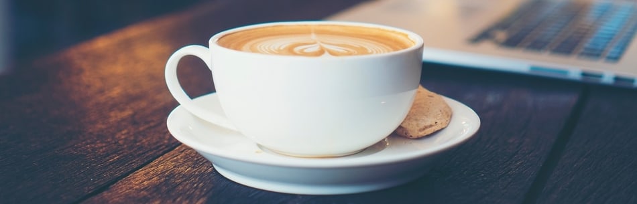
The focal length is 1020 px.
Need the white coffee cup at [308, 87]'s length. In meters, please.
~0.122m

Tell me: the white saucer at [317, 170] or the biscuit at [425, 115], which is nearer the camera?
the white saucer

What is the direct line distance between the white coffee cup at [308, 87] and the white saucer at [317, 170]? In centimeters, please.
~4.0cm

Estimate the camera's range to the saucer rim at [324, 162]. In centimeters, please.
~46.9cm

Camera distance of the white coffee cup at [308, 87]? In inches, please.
~19.2in

